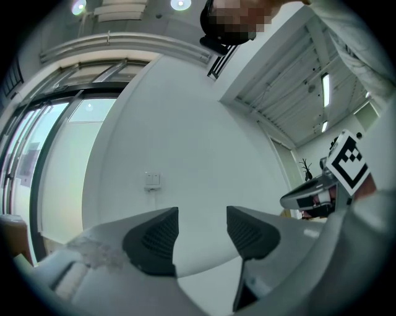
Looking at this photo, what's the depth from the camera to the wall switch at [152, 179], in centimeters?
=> Around 42.8 centimeters
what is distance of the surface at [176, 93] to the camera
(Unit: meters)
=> Around 0.874 meters
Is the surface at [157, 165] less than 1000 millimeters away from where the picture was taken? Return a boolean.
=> True
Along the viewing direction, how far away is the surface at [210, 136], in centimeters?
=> Around 79.0 centimeters
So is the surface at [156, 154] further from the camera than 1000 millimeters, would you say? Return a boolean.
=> False
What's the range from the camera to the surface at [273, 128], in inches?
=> Around 76.7 inches
